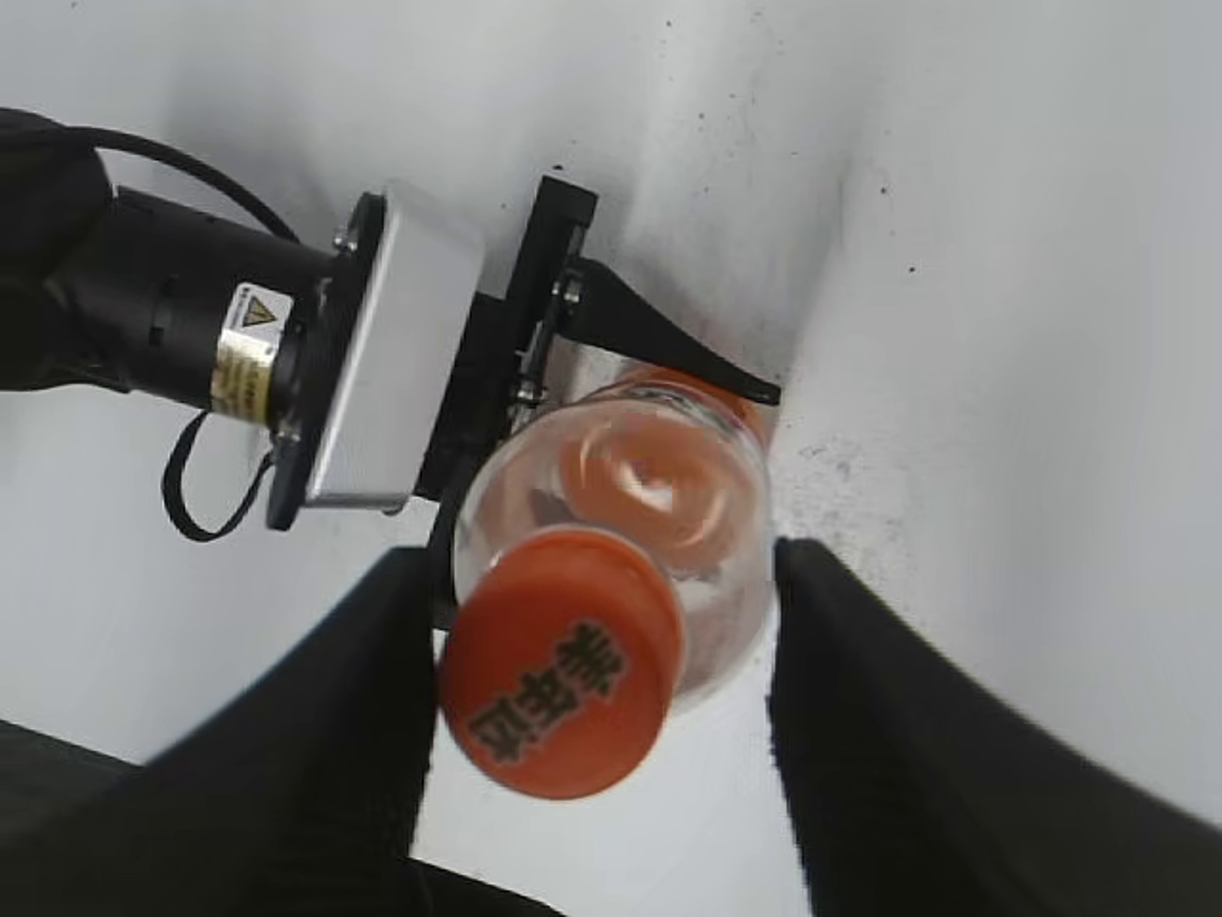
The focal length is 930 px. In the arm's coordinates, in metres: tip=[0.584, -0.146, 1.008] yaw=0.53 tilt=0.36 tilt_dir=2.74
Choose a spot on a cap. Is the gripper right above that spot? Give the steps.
Cap: at (562, 663)
Going straight down, the gripper lands at: (606, 619)
Error right in the image ≈ -0.005 m
Error up in the image ≈ -0.004 m
Image right, in the arm's axes = (cos(yaw), sin(yaw)) = (cos(0.53), sin(0.53)) = (0.863, 0.506)
Image up, in the arm's axes = (-sin(yaw), cos(yaw)) = (-0.506, 0.863)
Move = error right · image right + error up · image up = -0.005 · (0.863, 0.506) + (-0.004) · (-0.506, 0.863) = (-0.002, -0.006) m
Target = tip + move = (0.584, -0.146) + (-0.002, -0.006) = (0.582, -0.152) m
Distance to move = √((-0.002)² + (-0.006)²) = 0.006 m
Lined up (within 0.02 m)? 0.006 < 0.02, so yes
